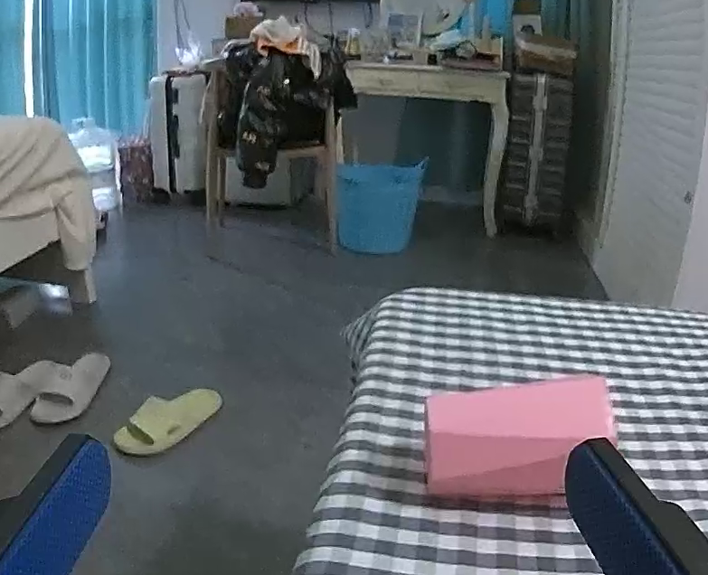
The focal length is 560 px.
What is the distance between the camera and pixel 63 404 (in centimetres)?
106.7

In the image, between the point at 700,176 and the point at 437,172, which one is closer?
the point at 700,176

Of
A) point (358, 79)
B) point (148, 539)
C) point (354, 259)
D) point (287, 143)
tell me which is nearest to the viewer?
point (148, 539)

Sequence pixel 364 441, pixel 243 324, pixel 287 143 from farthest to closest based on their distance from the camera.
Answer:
1. pixel 287 143
2. pixel 243 324
3. pixel 364 441

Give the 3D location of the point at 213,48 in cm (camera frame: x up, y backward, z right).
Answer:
(123.8, -263.2, -71.9)

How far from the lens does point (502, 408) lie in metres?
0.266

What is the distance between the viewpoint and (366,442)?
319 millimetres

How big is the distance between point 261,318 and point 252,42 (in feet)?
2.864

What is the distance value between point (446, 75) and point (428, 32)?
1.281 feet

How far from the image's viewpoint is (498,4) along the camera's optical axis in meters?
2.314

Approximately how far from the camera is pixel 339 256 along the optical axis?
203.3cm

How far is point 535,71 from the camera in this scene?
209.1 cm

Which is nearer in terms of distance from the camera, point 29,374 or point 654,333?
point 654,333

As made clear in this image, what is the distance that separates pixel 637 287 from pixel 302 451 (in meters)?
1.057

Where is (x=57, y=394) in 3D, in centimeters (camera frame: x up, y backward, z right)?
(-23.7, -108.2, -64.7)

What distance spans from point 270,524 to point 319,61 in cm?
135.6

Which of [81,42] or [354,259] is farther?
[81,42]

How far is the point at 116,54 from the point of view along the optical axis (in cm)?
287.8

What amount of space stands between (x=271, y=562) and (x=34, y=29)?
346.3 cm

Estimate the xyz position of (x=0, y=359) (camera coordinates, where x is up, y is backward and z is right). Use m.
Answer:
(-0.192, -1.247, -0.929)

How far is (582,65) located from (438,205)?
37.82 inches

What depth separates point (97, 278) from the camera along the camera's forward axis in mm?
1763

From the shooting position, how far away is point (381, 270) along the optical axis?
1.904 m
